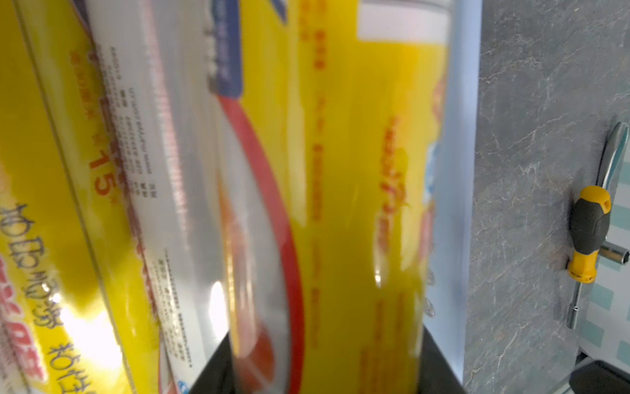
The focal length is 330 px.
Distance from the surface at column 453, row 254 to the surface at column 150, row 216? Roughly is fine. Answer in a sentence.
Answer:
It comes to 11 centimeters.
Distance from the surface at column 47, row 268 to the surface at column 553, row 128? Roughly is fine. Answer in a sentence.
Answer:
It comes to 37 centimeters.
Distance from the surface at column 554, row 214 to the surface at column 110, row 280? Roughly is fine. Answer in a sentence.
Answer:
It comes to 39 centimeters.
